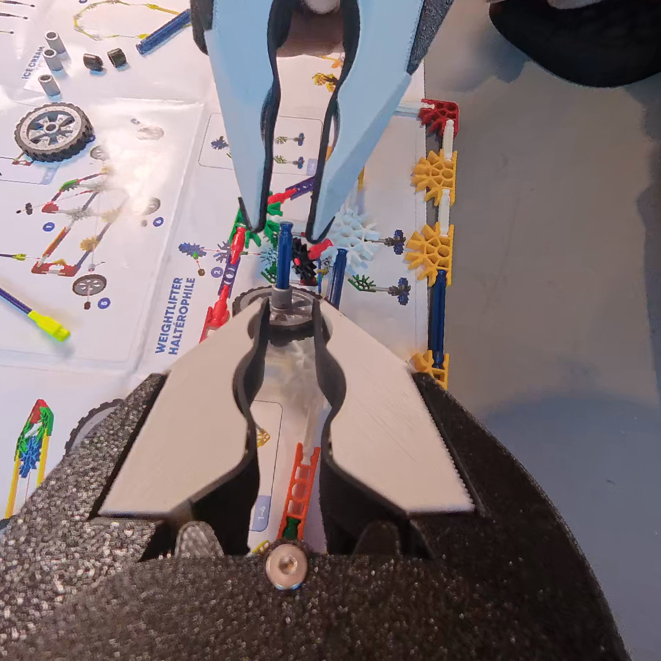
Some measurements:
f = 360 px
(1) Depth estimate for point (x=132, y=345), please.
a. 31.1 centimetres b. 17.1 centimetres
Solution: b.
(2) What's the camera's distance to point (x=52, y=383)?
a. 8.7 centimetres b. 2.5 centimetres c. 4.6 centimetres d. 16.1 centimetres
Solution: d.
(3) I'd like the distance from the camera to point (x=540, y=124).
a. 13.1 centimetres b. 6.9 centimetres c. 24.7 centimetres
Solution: c.
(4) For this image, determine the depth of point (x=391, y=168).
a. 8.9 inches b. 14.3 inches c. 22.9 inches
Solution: a.
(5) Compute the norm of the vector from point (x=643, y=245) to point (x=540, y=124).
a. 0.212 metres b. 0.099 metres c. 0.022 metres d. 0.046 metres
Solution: b.
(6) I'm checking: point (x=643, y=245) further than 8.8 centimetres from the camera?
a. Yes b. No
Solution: a.
